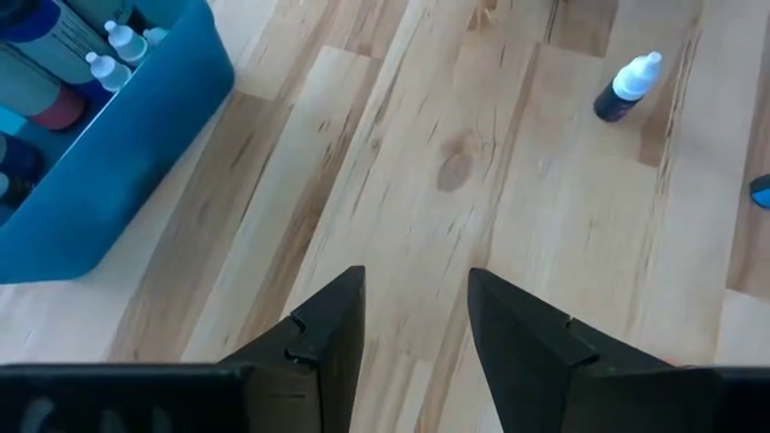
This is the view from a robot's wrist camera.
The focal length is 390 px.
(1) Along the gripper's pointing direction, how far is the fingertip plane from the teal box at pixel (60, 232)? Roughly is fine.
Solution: About 0.08m, forward only.
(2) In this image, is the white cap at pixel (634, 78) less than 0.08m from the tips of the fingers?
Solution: no
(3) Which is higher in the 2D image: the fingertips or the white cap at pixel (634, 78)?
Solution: The white cap at pixel (634, 78) is higher in the 2D image.
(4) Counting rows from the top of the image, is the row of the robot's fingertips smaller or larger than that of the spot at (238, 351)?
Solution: The row number is smaller for the robot's fingertips.
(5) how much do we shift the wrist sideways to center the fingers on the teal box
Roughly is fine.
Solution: It's 0.17m left.
